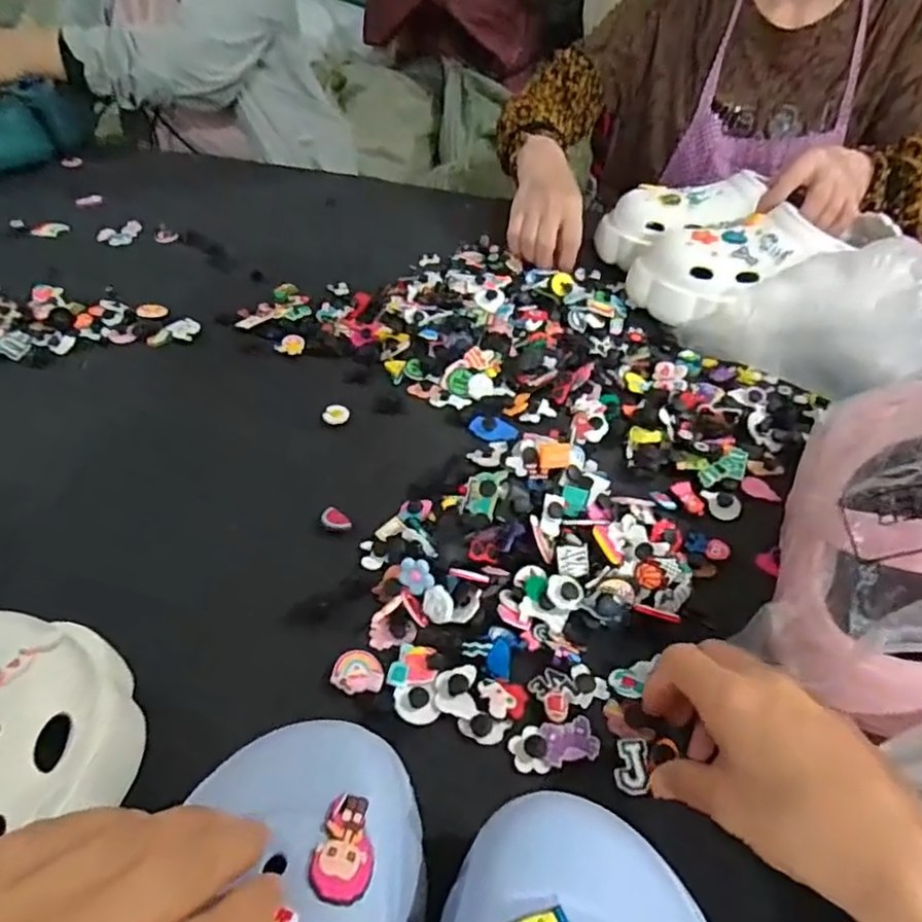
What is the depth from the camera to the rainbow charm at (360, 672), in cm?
35.7
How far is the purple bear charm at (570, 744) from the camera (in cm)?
33.2
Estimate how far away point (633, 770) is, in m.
0.32
